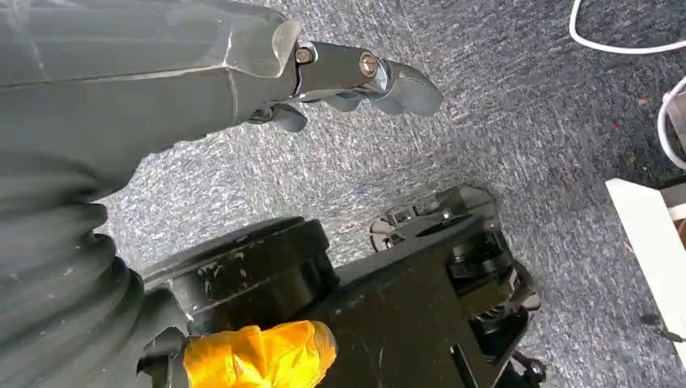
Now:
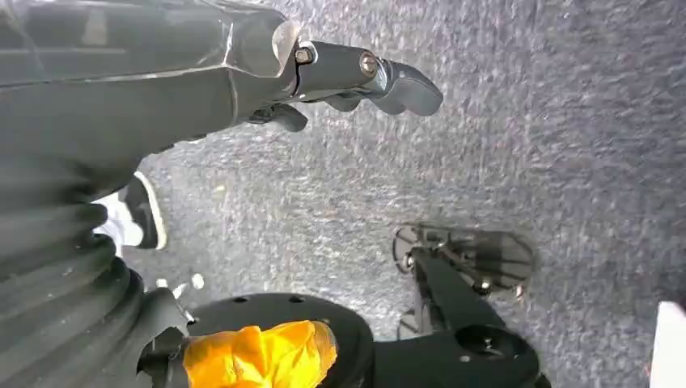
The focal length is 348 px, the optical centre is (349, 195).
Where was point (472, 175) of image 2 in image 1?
[411, 148]
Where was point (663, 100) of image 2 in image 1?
[522, 25]
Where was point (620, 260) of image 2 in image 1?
[558, 163]
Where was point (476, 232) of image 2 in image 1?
[436, 195]
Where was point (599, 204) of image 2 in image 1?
[519, 125]
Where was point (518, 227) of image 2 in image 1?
[468, 175]
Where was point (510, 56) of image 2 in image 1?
[396, 42]
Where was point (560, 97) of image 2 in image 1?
[449, 56]
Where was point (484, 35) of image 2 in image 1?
[369, 34]
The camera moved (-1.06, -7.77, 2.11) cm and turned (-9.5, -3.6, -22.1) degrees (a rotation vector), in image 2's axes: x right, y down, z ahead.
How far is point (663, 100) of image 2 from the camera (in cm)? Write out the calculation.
Match in image 1: (522, 25)
Lens distortion: small
Without the rotation = (522, 25) rotated by (9.5, 3.6, 22.1) degrees = (637, 35)
Shift in y = 35 - 100 = -65 px
Pixels from centre = 35 - 195 = -160 px
Depth = (focal length * move down - pixels from centre * move ahead) / shift = (348 * (-7.77) - (-160) * 2.11) / (-65) = (-2703.96 - (-337.6)) / (-65) = -2366.36 / (-65) = 36.4 cm
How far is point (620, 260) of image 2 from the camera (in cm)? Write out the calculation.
Match in image 1: (558, 163)
Lens distortion: small
Without the rotation = (558, 163) rotated by (9.5, 3.6, 22.1) degrees = (599, 193)
Shift in y = 193 - 260 = -67 px
Pixels from centre = 193 - 195 = -2 px
Depth = (focal length * move down - pixels from centre * move ahead) / shift = (348 * (-7.77) - (-2) * 2.11) / (-67) = (-2703.96 - (-4.22)) / (-67) = -2699.74 / (-67) = 40.3 cm
